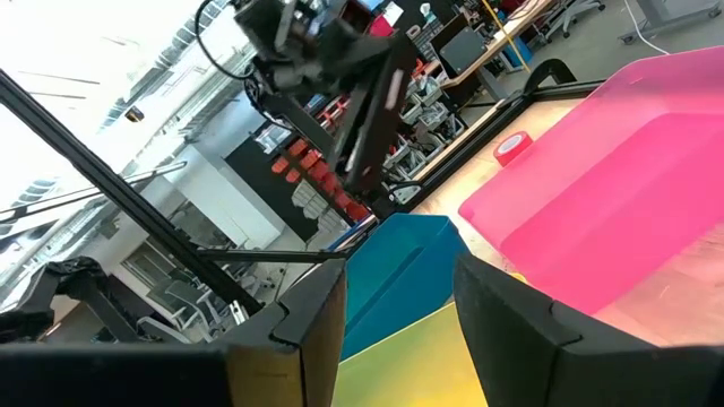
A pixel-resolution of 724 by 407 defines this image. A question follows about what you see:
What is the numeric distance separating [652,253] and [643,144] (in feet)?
0.604

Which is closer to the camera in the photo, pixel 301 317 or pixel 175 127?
pixel 301 317

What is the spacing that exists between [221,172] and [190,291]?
1.531m

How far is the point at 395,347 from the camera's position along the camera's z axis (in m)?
0.320

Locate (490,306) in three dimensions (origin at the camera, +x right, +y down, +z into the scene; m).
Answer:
(0.028, 0.022, 0.080)

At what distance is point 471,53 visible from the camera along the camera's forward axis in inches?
93.27

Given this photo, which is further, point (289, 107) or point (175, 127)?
point (175, 127)

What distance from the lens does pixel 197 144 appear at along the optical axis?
454.6 centimetres

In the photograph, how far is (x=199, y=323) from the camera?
3.665 meters

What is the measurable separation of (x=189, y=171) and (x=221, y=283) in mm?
4303

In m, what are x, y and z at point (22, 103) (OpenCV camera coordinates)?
(-0.595, -0.179, 0.634)

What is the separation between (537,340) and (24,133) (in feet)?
13.189

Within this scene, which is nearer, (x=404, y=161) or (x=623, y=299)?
(x=623, y=299)

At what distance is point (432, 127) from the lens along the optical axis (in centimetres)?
243.0

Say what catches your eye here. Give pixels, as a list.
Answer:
- red roll (514,147)

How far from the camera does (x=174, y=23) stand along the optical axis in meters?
3.468

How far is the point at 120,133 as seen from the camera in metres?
3.938

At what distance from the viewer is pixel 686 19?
2.503m
